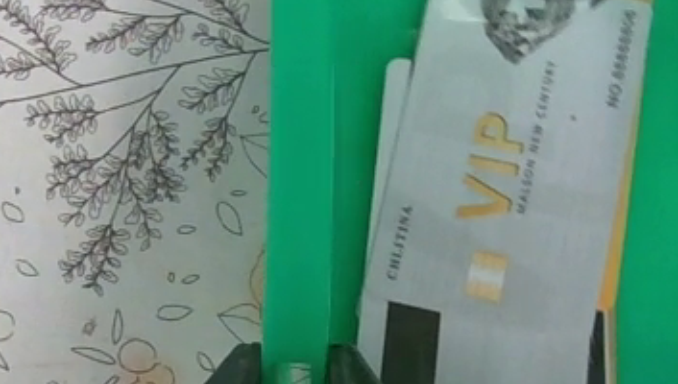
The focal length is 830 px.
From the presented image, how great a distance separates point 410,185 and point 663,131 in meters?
0.07

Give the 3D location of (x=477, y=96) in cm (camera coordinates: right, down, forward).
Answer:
(3.3, -2.3, 20.3)

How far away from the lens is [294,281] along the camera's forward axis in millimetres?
129

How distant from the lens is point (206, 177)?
0.21 metres

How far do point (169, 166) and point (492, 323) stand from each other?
0.296 ft

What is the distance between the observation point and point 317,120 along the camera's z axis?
0.13m

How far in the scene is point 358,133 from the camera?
208mm

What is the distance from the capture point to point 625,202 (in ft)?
0.66

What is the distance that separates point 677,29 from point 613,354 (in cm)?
8.8

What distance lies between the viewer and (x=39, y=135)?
21.5 cm

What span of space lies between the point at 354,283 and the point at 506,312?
3.6cm

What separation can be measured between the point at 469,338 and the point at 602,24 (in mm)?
86

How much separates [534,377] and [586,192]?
46 mm

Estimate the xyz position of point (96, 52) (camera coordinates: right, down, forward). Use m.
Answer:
(-0.064, -0.037, 0.219)

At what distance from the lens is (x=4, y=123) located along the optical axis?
215mm

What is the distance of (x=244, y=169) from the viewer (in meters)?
0.21

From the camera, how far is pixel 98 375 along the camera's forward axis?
20.2 cm

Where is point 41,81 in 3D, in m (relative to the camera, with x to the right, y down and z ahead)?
(-0.079, -0.029, 0.218)
